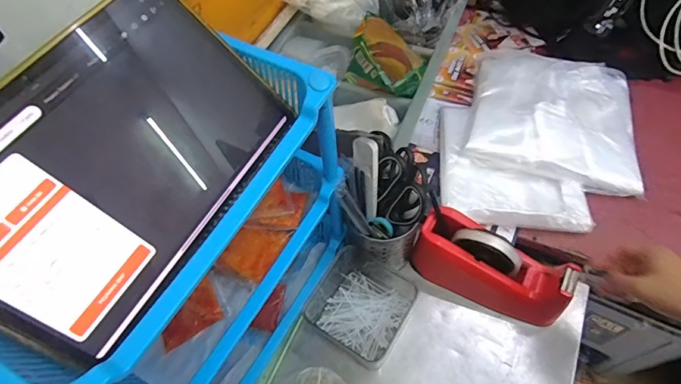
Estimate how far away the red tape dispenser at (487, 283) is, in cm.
54.6
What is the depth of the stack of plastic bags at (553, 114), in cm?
66.4
